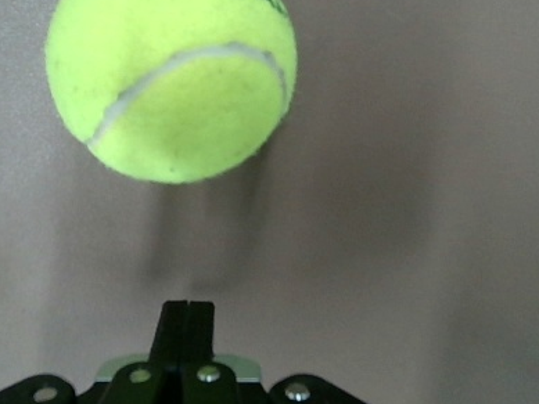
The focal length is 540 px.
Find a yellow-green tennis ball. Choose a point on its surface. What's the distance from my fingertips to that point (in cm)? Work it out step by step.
Where the fingertips would meet: at (186, 331), depth ~ 16.4 cm
Yellow-green tennis ball: at (171, 46), depth ~ 12.8 cm
Ahead = object depth - fingertip depth = 12.8 - 16.4 = -3.6 cm
Right of the fingertips ~ -0.1 cm
Down from the fingertips ~ -8.2 cm
Total distance = sqrt(ahead**2 + right**2 + down**2) = sqrt((-3.6)**2 + (-0.1)**2 + (-8.2)**2) = 9.0 cm
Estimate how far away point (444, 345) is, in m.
0.201
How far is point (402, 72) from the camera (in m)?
0.186
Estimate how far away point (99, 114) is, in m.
0.134
